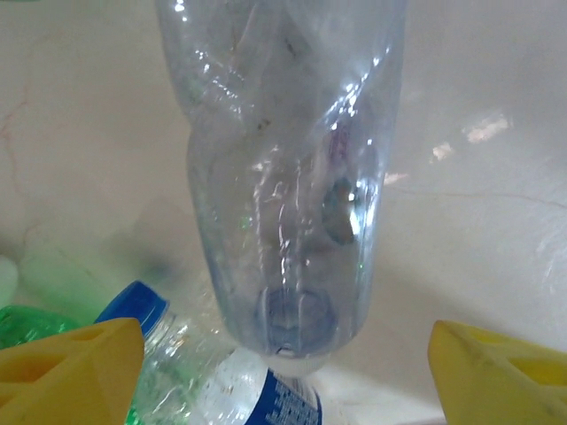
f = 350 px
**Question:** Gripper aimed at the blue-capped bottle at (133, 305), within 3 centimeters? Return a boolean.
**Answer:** false

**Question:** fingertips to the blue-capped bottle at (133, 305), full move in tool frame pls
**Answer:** left by 6.6 centimeters, down by 3.0 centimeters and forward by 4.5 centimeters

